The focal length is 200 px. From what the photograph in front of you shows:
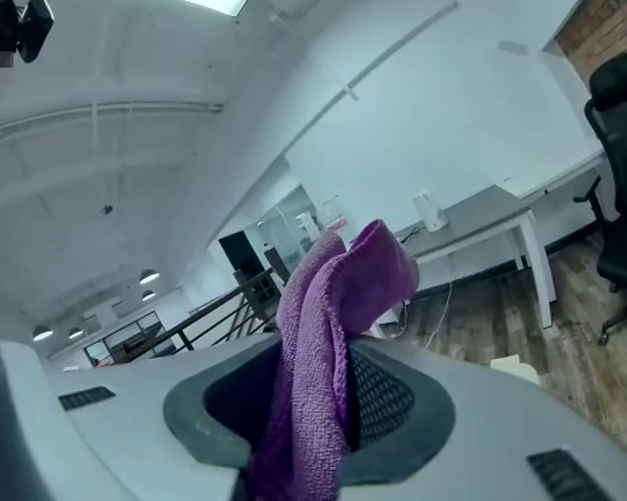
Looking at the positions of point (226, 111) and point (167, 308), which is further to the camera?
point (167, 308)

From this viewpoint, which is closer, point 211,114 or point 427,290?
point 427,290

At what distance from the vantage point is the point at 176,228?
468.3cm

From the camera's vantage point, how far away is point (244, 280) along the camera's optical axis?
4.00m

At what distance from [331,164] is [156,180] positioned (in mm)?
3421

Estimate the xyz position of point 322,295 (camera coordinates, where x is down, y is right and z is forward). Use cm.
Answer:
(2.3, 0.5, 10.2)

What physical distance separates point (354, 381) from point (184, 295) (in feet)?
22.16

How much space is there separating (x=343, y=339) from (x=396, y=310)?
80.03 inches

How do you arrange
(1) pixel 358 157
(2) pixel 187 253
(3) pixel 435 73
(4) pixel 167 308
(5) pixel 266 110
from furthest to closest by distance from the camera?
(4) pixel 167 308, (2) pixel 187 253, (5) pixel 266 110, (1) pixel 358 157, (3) pixel 435 73

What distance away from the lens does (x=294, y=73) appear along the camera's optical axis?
1.74 meters

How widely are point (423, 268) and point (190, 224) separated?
4543 mm

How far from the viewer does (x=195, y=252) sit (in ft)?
14.80

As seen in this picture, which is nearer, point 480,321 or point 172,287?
point 480,321

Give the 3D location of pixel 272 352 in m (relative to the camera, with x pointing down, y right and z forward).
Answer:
(0.048, -0.019, 0.090)

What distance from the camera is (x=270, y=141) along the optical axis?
7.368ft

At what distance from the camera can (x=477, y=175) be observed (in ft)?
4.21

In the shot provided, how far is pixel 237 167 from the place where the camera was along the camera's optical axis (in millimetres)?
2716

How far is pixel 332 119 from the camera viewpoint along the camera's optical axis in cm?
176.7

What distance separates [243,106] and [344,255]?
3.04 metres

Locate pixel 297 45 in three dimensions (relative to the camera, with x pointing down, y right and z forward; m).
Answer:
(-2.172, -0.165, 1.581)

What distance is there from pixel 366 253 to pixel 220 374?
87mm

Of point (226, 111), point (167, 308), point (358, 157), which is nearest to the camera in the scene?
point (358, 157)

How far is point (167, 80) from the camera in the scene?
1.60 m
